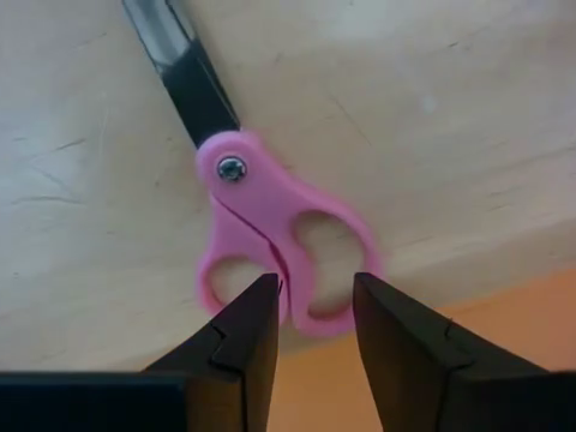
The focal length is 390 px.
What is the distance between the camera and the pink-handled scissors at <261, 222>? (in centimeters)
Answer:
The camera is 11.0 cm from the pink-handled scissors at <261, 222>.
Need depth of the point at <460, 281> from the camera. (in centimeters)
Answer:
Roughly 13.3 cm.
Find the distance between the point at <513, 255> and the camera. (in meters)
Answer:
Close to 0.129 m.
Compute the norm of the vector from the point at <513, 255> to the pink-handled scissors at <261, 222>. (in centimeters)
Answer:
About 8.6 cm.
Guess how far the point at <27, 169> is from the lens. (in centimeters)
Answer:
It's about 9.7 cm away.
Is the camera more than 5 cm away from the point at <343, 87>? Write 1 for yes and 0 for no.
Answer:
1
